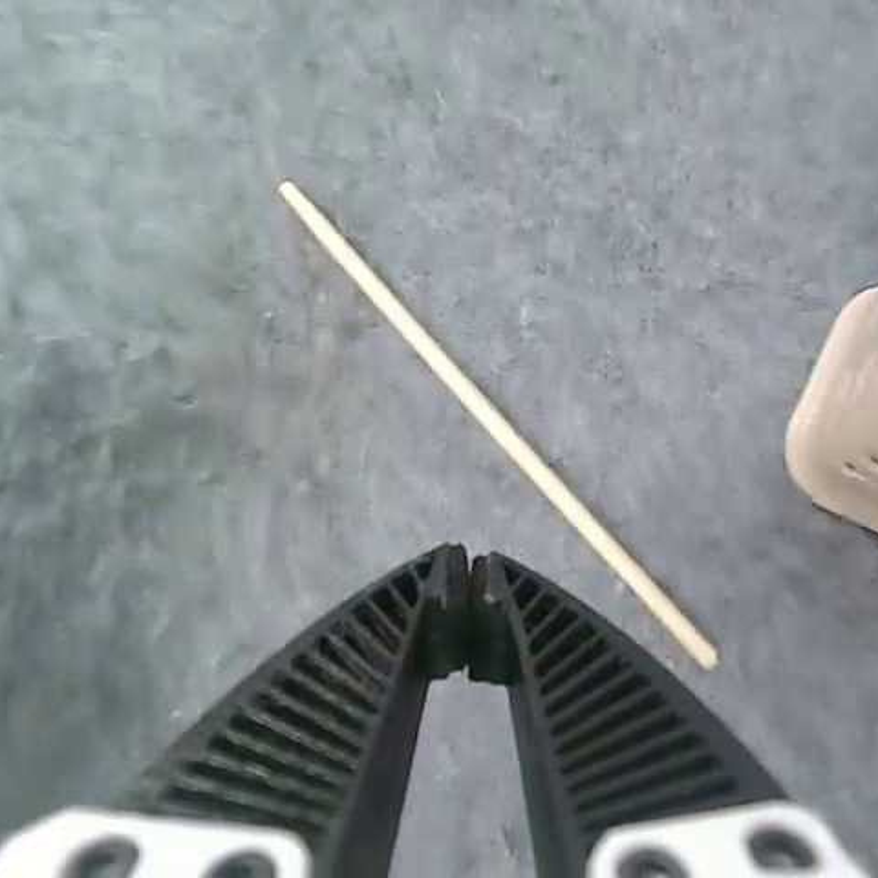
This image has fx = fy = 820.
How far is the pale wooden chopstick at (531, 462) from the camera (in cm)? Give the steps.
Actual span ≈ 19.8 cm
Edges: (280, 185), (714, 665)
Span in pixels = √((714 − 280)² + (665 − 185)²) = 647 px
Distance = focal length × actual span ÷ span in pixels = 820 × 19.8 ÷ 647 = 25.1 cm
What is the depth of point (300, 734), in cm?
9.1
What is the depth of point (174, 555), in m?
0.244
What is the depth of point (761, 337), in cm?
25.4
